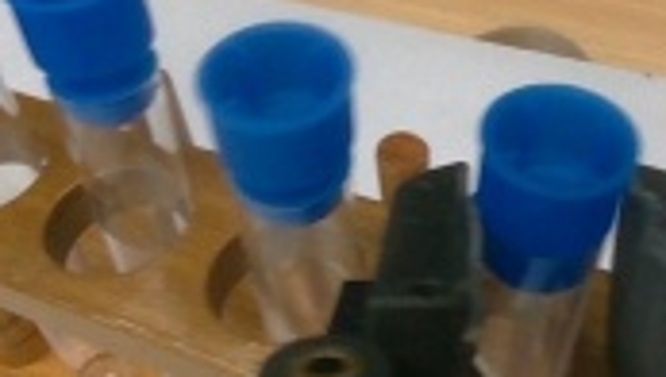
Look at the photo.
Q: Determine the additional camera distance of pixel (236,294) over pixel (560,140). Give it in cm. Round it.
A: 5 centimetres
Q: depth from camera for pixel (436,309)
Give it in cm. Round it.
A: 7 centimetres
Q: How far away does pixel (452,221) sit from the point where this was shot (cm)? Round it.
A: 8 centimetres
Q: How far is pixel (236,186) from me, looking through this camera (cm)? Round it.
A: 9 centimetres
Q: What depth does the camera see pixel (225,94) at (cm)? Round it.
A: 8 centimetres
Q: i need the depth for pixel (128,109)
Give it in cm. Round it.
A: 12 centimetres
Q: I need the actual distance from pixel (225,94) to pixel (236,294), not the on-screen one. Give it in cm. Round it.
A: 5 centimetres
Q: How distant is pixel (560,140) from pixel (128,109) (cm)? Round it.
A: 6 centimetres
